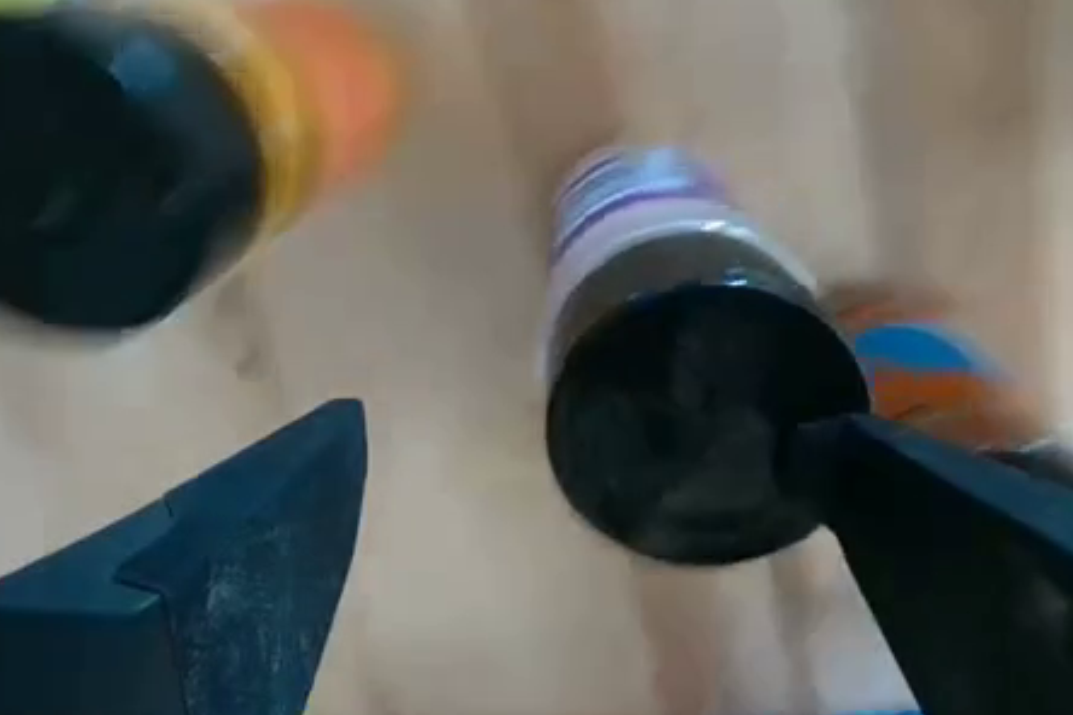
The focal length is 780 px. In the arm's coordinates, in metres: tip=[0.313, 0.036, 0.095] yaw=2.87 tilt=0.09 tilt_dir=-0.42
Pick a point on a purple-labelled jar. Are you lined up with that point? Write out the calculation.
Purple-labelled jar: at (677, 382)
Spot straight below the gripper: (593, 428)
Error right in the image ≈ 0.010 m
Error up in the image ≈ 0.007 m
Image right, in the arm's axes = (cos(yaw), sin(yaw)) = (cos(2.87), sin(2.87)) = (-0.963, 0.268)
Image up, in the arm's axes = (-sin(yaw), cos(yaw)) = (-0.268, -0.963)
Move = error right × image right + error up × image up = 0.010 × (-0.963, 0.268) + 0.007 × (-0.268, -0.963) = (-0.012, -0.004) m
Goal = tip + move = (0.313, 0.036) + (-0.012, -0.004) = (0.301, 0.032) m
Distance to move = √((-0.012)² + (-0.004)²) = 0.013 m
Lined up (within 0.02 m)? 0.013 < 0.02, so yes
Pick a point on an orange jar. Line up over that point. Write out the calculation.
Orange jar: at (95, 138)
Spot straight below the gripper: (593, 428)
Error right in the image ≈ -0.060 m
Error up in the image ≈ 0.040 m
Image right, in the arm's axes = (cos(yaw), sin(yaw)) = (cos(2.87), sin(2.87)) = (-0.963, 0.268)
Image up, in the arm's axes = (-sin(yaw), cos(yaw)) = (-0.268, -0.963)
Move = error right × image right + error up × image up = -0.060 × (-0.963, 0.268) + 0.040 × (-0.268, -0.963) = (0.047, -0.055) m
Goal = tip + move = (0.313, 0.036) + (0.047, -0.055) = (0.360, -0.019) m
Distance to move = √(0.047² + (-0.055)²) = 0.072 m
Already lined up (within 0.02 m)? 0.072 ≥ 0.02, so no
